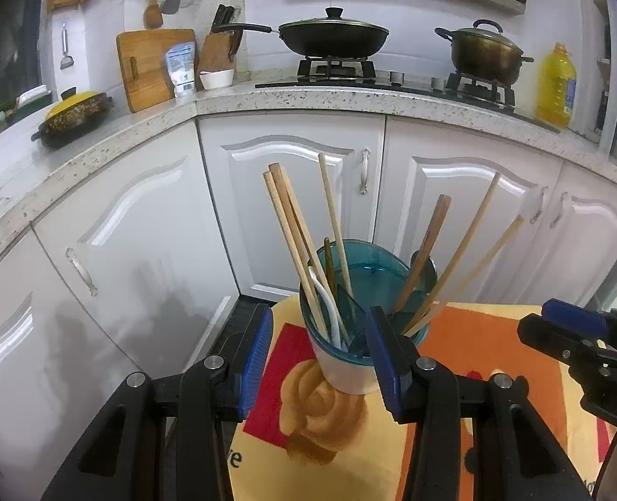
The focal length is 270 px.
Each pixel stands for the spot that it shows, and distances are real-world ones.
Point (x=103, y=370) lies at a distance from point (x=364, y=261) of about 54.1 cm.
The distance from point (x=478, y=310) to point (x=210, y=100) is 67.8 cm.
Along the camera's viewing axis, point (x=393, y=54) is 78.8 cm out.
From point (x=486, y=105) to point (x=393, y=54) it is 54.2 cm.
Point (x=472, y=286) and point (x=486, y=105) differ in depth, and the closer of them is point (x=486, y=105).
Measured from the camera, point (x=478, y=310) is 35.2 cm away.
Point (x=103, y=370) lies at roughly 38.3 cm from the camera.
